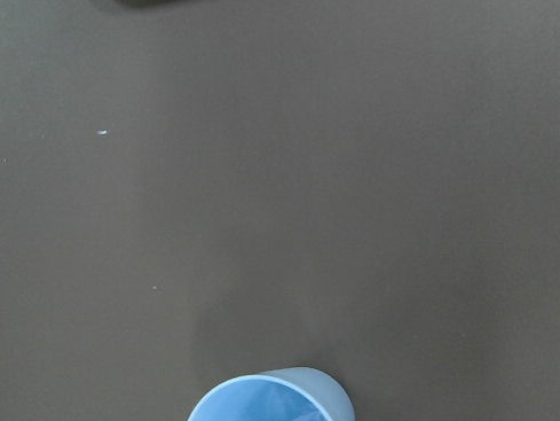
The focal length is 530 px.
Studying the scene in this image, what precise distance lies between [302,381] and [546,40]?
22.1 centimetres

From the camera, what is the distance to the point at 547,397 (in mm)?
269

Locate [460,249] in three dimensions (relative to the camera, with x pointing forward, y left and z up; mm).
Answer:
(290, -98, -21)

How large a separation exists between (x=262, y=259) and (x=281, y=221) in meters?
0.026

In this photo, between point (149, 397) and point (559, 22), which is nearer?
point (559, 22)

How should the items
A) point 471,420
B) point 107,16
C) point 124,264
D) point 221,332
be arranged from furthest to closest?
1. point 107,16
2. point 124,264
3. point 221,332
4. point 471,420

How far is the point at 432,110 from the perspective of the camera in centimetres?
30.3

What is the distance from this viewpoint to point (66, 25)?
1.279 feet

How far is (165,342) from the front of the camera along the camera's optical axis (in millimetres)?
337

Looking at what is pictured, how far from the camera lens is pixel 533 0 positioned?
29.4cm

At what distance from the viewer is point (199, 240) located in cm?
33.8

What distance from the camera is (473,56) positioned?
300 millimetres

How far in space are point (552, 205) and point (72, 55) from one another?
33.1 cm

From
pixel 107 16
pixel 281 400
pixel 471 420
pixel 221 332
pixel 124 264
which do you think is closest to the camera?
pixel 471 420

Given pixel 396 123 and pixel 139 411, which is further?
pixel 139 411

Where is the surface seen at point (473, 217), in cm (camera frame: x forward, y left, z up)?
(29.0, -10.5, -0.4)

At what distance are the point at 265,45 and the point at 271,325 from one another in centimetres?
17.6

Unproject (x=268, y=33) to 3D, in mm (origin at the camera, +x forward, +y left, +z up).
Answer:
(340, 7, 112)

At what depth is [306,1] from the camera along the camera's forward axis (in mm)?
335

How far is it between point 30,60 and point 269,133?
8.02 inches

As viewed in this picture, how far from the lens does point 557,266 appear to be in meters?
0.275

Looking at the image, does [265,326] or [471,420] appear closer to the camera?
[471,420]

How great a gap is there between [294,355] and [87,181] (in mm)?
187
